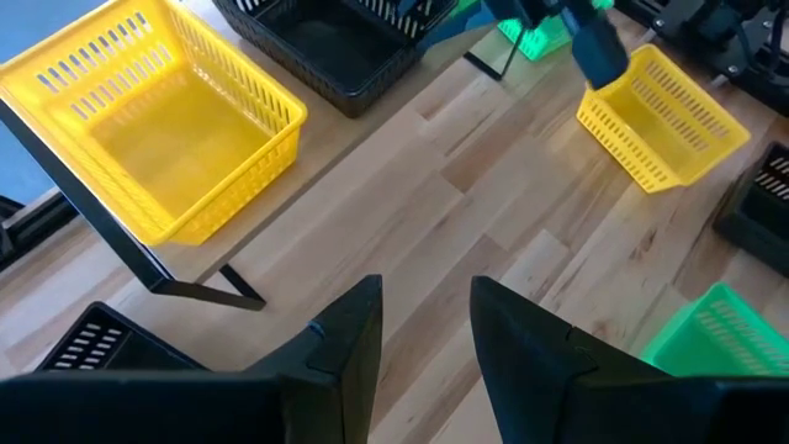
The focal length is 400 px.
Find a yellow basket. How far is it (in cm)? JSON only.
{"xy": [157, 111], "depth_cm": 29.6}
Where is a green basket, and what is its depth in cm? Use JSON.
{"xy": [716, 339], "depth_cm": 40.0}
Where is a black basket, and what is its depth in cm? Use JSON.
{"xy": [338, 41], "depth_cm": 33.5}
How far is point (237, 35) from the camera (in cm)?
32.3
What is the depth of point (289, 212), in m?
0.428
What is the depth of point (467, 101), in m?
0.492
